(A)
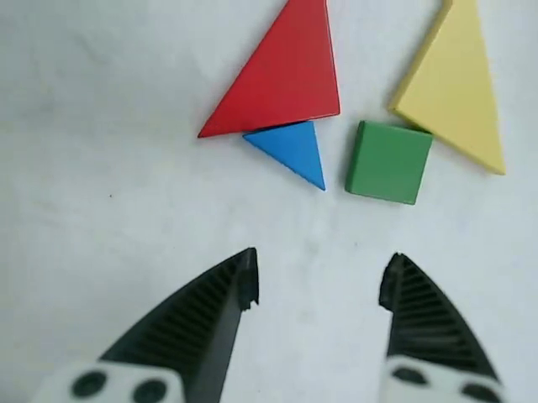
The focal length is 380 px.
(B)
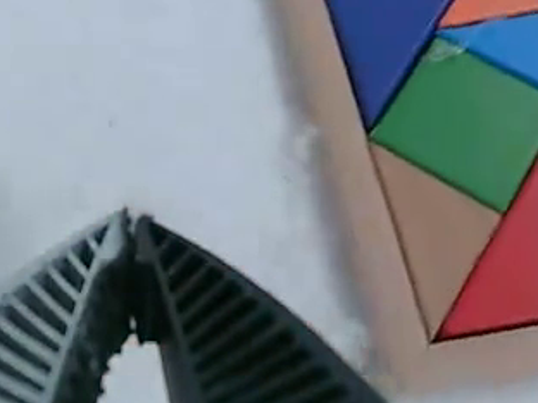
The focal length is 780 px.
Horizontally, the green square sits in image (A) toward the right.
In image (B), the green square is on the right.
